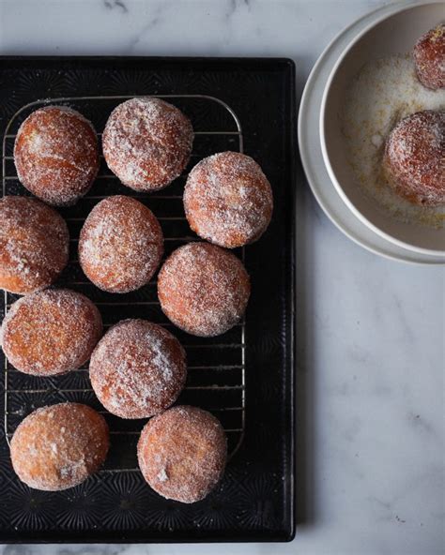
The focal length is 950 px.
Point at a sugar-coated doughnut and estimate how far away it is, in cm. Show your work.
Position in the image: (183, 453)
Endpoints: (179, 501), (187, 406)
Apparent size = √((187 − 179)² + (501 − 406)²) = 95 px
True size ≈ 7.7 cm
Distance = focal length × true size ÷ apparent size = 950 × 7.7 ÷ 95 = 77.0 cm
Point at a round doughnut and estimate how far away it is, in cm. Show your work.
Position in the image: (56, 155)
Endpoints: (51, 106), (63, 205)
Apparent size = √((63 − 51)² + (205 − 106)²) = 100 px
True size ≈ 8.1 cm
Distance = focal length × true size ÷ apparent size = 950 × 8.1 ÷ 100 = 77.0 cm
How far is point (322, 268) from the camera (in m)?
0.854
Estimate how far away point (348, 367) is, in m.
0.855
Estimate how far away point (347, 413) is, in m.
0.856
